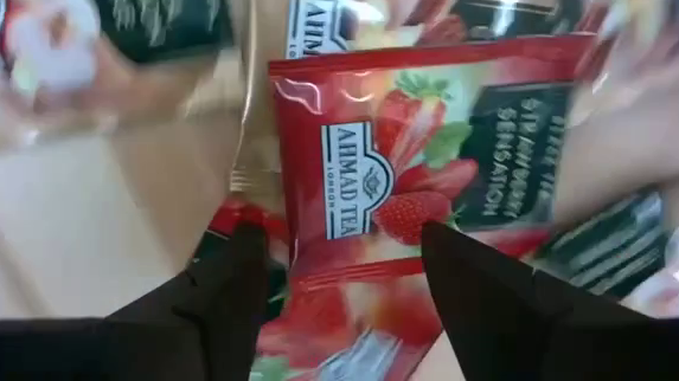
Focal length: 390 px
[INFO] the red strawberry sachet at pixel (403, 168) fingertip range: 26 millimeters
